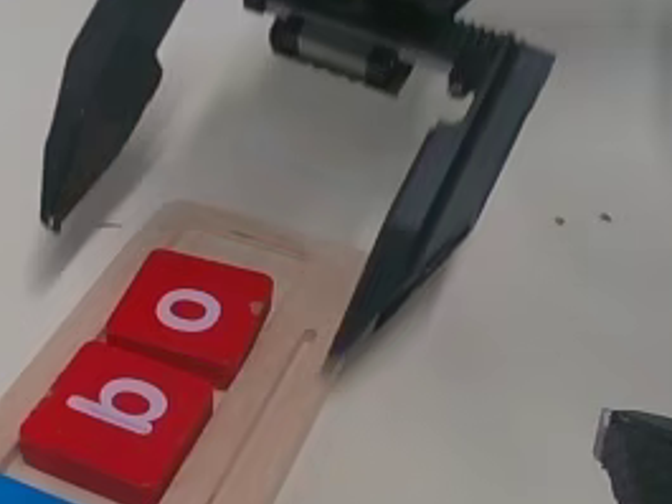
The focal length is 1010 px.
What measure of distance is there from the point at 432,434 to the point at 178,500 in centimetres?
5.7

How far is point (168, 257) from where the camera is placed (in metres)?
0.236

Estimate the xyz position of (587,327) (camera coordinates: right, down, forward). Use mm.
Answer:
(58, 18, 244)

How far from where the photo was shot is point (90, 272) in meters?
0.242

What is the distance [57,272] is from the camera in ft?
0.789

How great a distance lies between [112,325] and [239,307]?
2.9cm

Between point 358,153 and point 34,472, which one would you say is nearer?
point 34,472

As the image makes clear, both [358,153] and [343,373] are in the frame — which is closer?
[343,373]

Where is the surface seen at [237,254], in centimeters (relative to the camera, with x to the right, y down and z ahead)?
(-2.4, 0.1, 24.6)

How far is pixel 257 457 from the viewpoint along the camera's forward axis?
201 mm

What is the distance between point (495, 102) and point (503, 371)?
0.059m

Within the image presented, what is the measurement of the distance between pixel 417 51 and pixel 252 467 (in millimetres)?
103

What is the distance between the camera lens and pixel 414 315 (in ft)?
0.791

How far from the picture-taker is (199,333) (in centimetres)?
21.8

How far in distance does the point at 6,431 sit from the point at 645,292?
156 millimetres

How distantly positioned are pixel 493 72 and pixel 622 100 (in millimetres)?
108

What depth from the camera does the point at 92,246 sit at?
0.817ft

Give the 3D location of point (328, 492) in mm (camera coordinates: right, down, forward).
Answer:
(-1, 48, 199)

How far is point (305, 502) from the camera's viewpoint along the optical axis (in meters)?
0.197

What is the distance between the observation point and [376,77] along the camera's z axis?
248mm

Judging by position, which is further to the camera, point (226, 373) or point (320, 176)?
point (320, 176)
